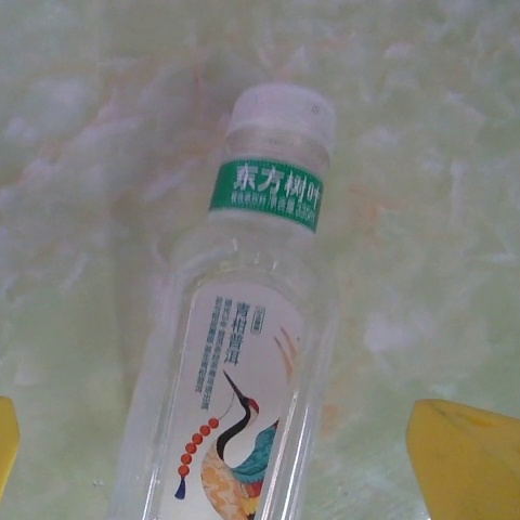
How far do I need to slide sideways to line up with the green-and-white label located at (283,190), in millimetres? 23 mm right
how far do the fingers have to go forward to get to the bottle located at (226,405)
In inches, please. 0.6 in
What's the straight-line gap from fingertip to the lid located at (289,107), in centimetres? 10.1 cm
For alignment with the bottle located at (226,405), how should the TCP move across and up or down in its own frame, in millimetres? 4 mm right, then 22 mm down
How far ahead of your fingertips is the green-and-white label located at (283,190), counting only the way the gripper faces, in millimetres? 65 mm
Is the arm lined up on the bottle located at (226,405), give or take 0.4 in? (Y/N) N
